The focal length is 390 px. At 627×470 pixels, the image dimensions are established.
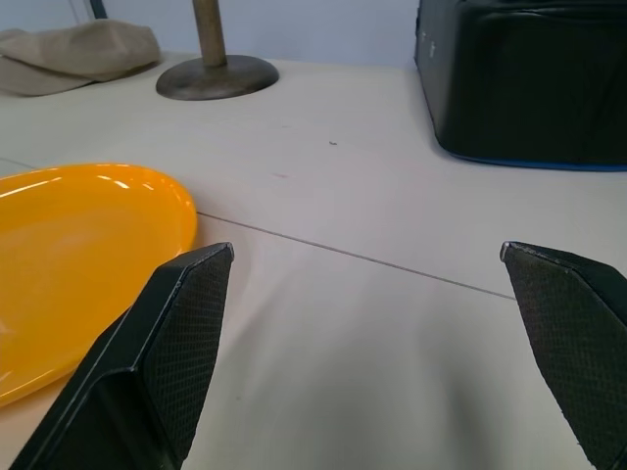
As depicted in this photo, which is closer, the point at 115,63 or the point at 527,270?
the point at 527,270

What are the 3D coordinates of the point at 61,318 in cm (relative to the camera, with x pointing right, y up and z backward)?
(-11.8, -4.0, -18.3)

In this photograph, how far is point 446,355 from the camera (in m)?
0.162

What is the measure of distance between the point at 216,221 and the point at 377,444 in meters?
0.167

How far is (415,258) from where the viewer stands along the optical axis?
219 millimetres

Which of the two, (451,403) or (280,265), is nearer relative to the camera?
(451,403)

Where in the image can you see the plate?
(79,254)

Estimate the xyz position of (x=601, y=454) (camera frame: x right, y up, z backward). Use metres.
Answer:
(0.051, -0.038, -0.067)

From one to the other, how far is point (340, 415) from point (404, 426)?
0.077 feet

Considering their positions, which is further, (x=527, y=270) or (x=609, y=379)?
(x=527, y=270)

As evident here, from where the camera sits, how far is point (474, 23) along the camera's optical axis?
0.849ft

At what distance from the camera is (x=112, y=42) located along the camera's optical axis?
558mm

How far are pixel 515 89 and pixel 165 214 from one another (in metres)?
0.257

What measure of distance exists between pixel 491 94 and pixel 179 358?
0.287 metres

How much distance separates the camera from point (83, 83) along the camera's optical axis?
53.8 cm

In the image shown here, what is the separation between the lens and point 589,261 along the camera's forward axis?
0.077 meters

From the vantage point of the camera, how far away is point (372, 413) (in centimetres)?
14.5

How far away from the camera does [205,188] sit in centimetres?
29.1
